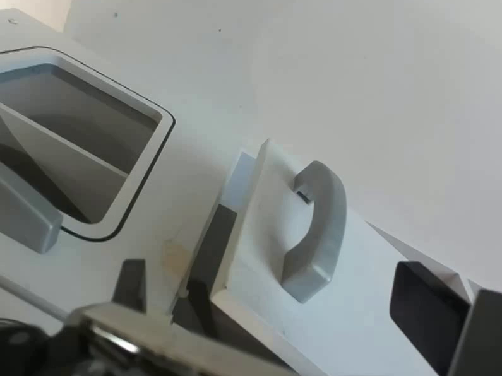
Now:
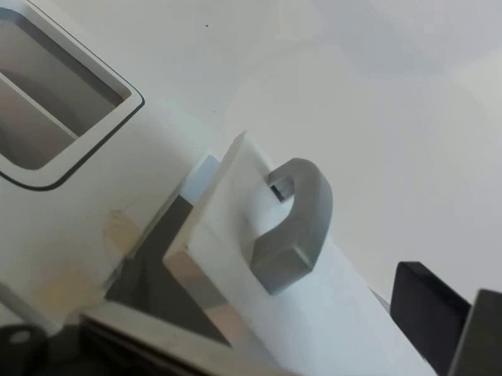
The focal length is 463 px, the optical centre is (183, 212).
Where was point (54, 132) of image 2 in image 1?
[108, 175]
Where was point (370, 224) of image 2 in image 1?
[409, 185]
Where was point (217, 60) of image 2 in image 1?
[235, 59]
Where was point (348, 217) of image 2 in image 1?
[386, 181]
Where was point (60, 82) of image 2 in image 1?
[98, 116]
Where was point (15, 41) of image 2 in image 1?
[54, 89]
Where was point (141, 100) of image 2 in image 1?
[172, 120]
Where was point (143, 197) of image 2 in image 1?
[188, 219]
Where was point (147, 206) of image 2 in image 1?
[193, 227]
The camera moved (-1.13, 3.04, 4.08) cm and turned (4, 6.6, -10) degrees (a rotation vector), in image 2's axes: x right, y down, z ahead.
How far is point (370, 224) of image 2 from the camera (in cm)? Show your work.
In image 1: (409, 185)
Lens distortion: small
Corrected for the turn = (409, 185) rotated by (-4, -6.6, 10) degrees = (345, 251)
Disparity in y = 251 - 224 = 27 px
Pixels from centre = 251 - 212 = 39 px
Depth = (focal length * move down - pixels from centre * move ahead) / disparity = (463 * 3.04 - 39 * 4.08) / 27 = (1407.52 - 159.12) / 27 = 1248.4 / 27 = 46.2 cm
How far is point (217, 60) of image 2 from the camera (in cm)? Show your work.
In image 1: (235, 59)
Lens distortion: small
Corrected for the turn = (235, 59) rotated by (-4, -6.6, 10) degrees = (203, 102)
Disparity in y = 102 - 60 = 42 px
Pixels from centre = 102 - 212 = -110 px
Depth = (focal length * move down - pixels from centre * move ahead) / disparity = (463 * 3.04 - (-110) * 4.08) / 42 = (1407.52 - (-448.8)) / 42 = 1856.32 / 42 = 44.2 cm
